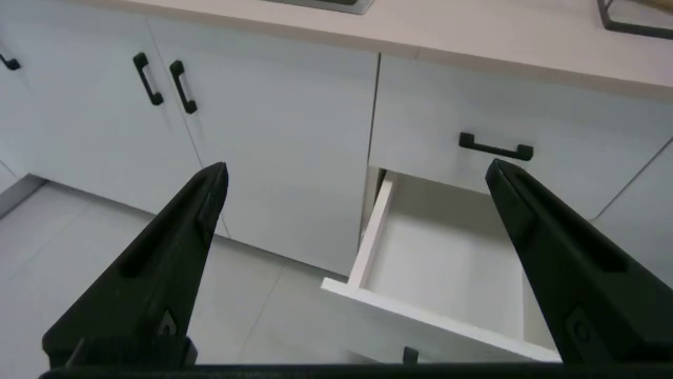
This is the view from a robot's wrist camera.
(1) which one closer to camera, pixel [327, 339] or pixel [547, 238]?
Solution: pixel [547, 238]
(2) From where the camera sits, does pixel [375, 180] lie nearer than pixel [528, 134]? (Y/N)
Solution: N
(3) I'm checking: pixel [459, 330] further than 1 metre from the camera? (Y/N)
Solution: N
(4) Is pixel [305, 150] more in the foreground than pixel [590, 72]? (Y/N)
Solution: N
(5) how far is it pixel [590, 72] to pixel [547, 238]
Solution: ~0.412 metres
